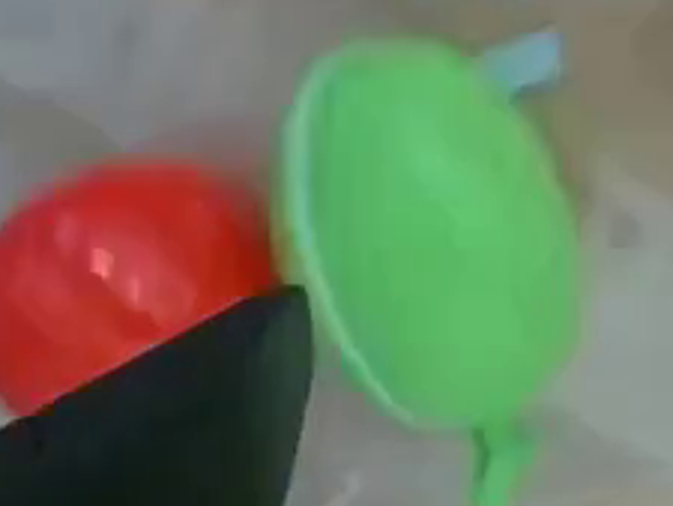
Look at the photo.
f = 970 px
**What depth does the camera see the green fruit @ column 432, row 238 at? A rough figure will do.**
Approximately 163 mm

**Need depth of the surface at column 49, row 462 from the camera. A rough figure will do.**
Approximately 73 mm

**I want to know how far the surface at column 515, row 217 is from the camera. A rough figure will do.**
Approximately 167 mm

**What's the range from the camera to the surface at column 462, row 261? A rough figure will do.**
Approximately 164 mm

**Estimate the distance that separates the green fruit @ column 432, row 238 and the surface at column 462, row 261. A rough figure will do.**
Approximately 7 mm

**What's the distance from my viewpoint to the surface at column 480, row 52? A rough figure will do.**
Approximately 192 mm

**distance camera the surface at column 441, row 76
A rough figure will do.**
Approximately 168 mm

